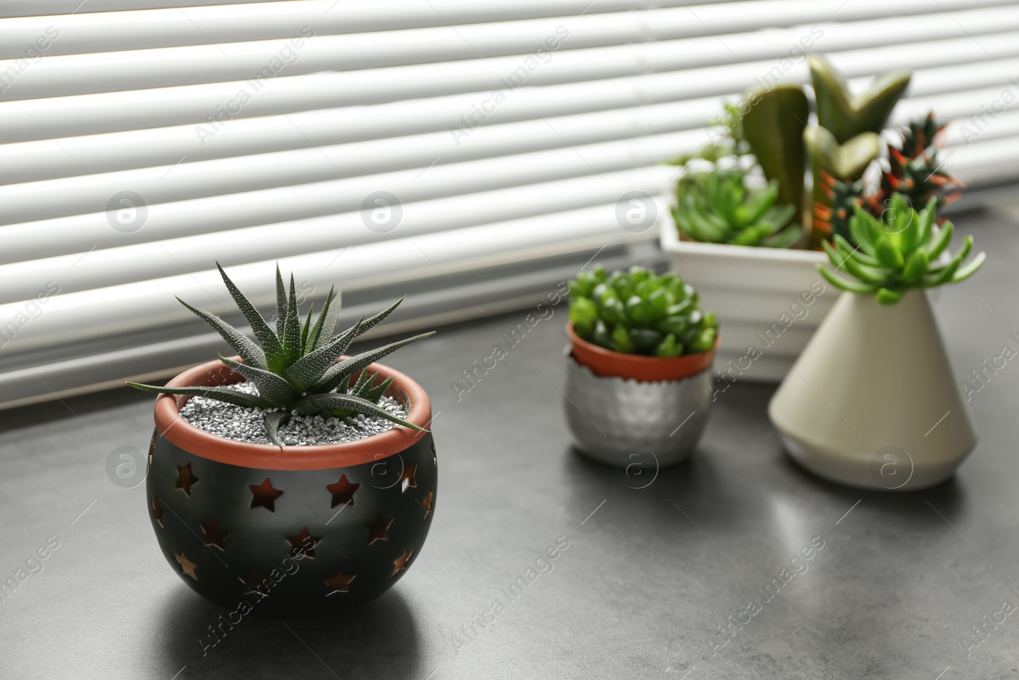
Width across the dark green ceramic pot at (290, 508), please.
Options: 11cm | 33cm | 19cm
11cm
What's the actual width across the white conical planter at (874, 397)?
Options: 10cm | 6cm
10cm
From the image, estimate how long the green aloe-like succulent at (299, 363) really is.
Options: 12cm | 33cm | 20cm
12cm
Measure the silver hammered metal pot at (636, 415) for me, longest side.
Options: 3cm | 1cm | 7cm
7cm
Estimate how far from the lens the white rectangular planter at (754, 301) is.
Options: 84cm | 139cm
84cm
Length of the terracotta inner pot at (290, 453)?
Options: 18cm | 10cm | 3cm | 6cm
10cm
